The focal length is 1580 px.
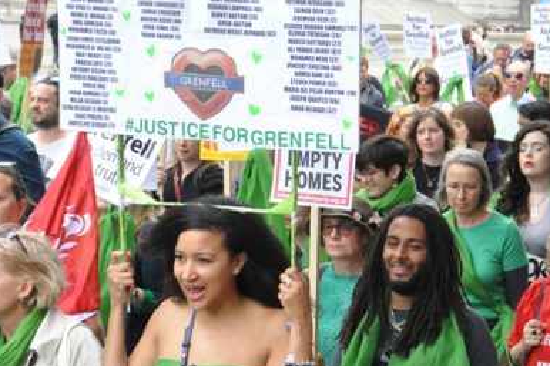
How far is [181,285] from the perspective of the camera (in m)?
4.91

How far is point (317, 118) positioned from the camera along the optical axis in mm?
4799

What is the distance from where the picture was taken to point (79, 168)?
583cm

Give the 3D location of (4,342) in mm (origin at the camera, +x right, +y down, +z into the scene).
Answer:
(-865, 511, 5103)

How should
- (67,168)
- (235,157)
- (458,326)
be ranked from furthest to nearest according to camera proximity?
(235,157) → (67,168) → (458,326)

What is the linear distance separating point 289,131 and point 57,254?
0.95m

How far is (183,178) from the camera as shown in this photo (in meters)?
8.36

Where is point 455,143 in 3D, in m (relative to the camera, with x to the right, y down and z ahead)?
(1.04, -0.23, 9.12)

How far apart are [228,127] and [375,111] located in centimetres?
465

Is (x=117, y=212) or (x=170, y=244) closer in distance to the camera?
(x=170, y=244)

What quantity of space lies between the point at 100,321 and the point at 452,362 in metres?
1.49

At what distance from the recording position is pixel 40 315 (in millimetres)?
5027

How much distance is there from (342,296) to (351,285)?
0.06 meters

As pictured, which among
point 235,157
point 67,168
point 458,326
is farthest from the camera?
point 235,157

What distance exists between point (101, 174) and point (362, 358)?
298 cm

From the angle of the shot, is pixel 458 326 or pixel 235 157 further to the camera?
pixel 235 157

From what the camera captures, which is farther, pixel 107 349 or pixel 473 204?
pixel 473 204

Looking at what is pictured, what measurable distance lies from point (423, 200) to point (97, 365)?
2.37 meters

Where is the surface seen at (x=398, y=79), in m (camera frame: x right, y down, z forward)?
(1.32, -1.11, 16.87)

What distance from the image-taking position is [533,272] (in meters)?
7.16

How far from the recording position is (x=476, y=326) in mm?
4848

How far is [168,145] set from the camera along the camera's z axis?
9082 millimetres

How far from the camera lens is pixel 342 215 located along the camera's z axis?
5885mm
